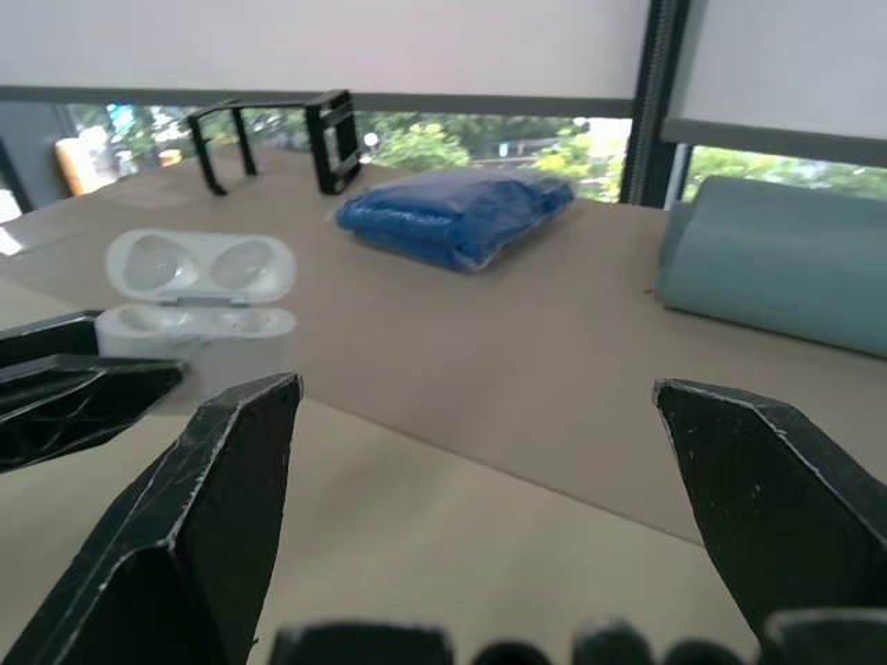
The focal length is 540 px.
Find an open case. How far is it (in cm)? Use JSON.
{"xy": [201, 297], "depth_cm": 16.2}
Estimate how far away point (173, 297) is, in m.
0.16
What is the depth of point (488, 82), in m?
0.79
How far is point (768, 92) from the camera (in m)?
0.60
